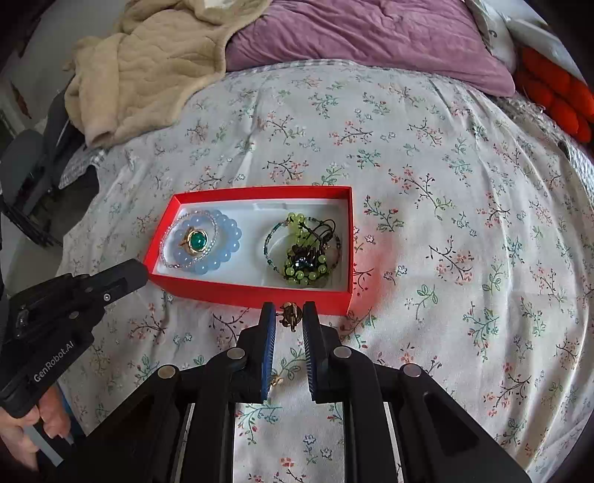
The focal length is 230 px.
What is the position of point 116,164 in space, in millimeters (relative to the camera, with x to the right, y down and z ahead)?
(-483, -241, 461)

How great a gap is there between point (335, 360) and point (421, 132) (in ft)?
1.08

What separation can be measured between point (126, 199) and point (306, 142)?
14.19 inches

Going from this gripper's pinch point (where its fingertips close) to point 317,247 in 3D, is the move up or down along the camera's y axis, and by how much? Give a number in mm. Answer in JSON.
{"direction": "up", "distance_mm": 39}

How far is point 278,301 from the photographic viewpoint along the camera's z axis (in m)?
0.17

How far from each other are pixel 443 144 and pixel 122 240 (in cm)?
49.5

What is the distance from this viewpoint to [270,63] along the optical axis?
449mm

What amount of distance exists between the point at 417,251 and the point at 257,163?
22.5 centimetres

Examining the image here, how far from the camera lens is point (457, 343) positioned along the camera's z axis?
147 mm

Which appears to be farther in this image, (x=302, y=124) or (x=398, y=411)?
(x=302, y=124)

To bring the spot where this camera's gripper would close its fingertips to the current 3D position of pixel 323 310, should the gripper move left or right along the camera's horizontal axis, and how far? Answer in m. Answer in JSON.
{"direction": "right", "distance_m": 0.025}

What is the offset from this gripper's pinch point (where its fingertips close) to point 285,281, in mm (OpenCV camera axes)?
(-5, -14, 45)

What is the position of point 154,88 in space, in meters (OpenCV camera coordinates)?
(-0.387, -0.464, 0.439)

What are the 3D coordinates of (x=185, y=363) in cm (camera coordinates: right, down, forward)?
(-10.4, 11.0, 18.7)

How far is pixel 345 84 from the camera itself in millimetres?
305

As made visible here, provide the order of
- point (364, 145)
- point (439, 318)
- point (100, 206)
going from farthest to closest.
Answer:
point (100, 206), point (364, 145), point (439, 318)

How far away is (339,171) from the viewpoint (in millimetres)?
259

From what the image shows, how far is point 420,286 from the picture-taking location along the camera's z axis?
17.7 centimetres

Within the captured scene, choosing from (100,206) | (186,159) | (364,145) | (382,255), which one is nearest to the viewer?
(382,255)

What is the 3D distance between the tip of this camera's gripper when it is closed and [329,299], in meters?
0.03

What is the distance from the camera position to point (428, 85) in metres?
0.28

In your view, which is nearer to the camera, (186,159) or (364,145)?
(364,145)

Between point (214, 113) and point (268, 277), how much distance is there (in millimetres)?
344

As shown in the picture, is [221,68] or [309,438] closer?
[309,438]

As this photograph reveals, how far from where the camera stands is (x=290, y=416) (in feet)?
0.50

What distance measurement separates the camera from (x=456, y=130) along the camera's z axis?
242mm
